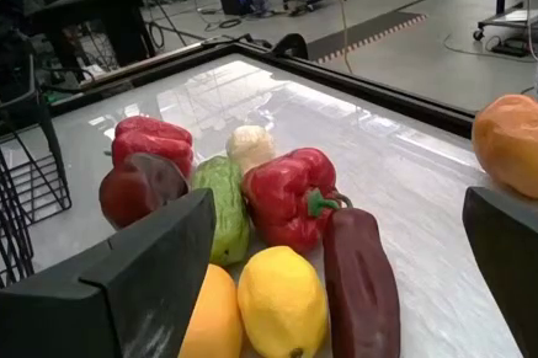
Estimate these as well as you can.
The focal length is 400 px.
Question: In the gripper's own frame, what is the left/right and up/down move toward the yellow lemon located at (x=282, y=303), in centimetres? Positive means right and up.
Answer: -2.1, -9.8

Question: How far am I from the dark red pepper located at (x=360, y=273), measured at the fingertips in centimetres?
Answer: 13.2

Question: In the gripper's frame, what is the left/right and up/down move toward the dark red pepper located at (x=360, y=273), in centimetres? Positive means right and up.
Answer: 2.2, -9.5

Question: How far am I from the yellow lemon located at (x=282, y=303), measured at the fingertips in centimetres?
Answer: 12.2

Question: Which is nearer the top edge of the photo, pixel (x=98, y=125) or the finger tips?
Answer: pixel (x=98, y=125)

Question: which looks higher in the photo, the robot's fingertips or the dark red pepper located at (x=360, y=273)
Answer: the robot's fingertips

